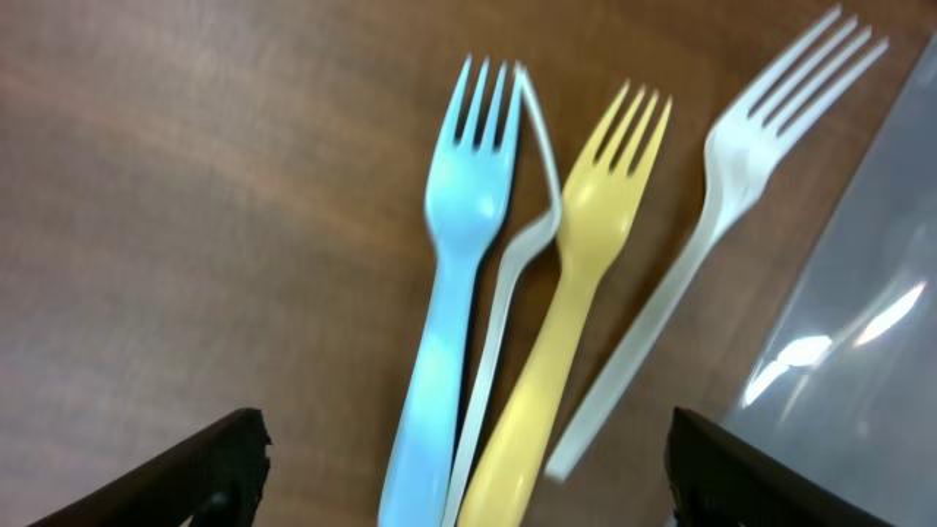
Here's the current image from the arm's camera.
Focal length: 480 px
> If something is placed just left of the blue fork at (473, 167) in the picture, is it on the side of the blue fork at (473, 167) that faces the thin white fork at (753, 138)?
no
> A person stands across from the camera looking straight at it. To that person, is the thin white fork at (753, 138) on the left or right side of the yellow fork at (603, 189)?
left
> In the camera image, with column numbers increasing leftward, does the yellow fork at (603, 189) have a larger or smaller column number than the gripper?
smaller
